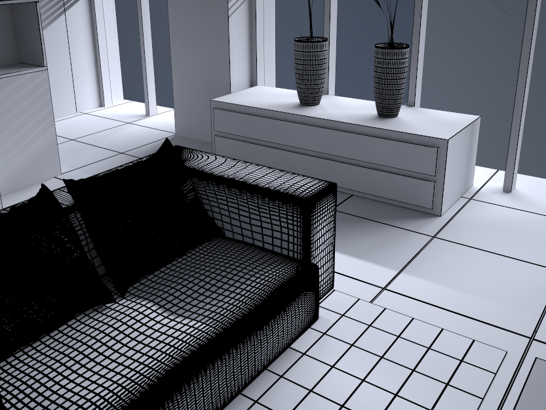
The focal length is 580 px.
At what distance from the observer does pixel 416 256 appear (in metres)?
2.86

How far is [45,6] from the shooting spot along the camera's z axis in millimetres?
4882

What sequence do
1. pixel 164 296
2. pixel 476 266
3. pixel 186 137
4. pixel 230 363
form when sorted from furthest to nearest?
1. pixel 186 137
2. pixel 476 266
3. pixel 164 296
4. pixel 230 363

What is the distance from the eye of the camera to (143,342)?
1762mm

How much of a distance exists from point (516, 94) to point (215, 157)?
1907 millimetres

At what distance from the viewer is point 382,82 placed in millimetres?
3394

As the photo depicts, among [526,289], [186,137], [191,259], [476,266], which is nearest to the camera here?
[191,259]

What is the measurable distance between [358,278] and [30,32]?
91.3 inches

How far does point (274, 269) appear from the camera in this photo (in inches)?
84.0

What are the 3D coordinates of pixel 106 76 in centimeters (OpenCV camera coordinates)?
(-164, -126, 555)

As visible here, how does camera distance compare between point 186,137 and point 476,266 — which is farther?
point 186,137

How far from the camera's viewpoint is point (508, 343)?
2.26 meters

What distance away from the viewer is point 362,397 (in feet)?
6.53

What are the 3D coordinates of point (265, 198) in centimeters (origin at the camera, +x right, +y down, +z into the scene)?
(-3, -3, 221)

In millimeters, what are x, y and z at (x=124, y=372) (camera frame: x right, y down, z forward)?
(-411, 460, 1632)

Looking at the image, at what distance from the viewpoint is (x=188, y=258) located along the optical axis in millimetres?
2248

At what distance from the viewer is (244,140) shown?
3.91 m

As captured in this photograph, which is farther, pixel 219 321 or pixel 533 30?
pixel 533 30

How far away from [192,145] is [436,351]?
2775 mm

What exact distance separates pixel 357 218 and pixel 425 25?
135cm

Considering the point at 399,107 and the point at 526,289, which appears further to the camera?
the point at 399,107

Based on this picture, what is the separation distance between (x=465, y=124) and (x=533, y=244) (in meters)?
0.78

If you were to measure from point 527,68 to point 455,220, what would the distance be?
0.97 meters
